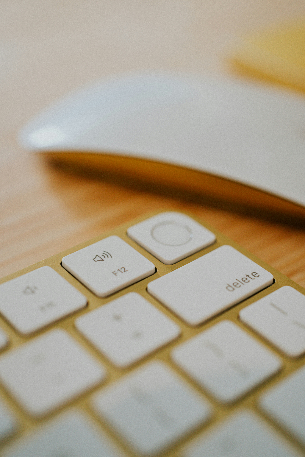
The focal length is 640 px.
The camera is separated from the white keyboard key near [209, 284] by 13.6 centimeters.
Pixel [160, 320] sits 12.8 centimeters from the camera.
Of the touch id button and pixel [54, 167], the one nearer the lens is the touch id button.
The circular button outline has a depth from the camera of 15.3 centimeters.
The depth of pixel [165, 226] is 15.3 centimeters.
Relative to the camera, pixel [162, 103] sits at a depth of 18.6 centimeters.
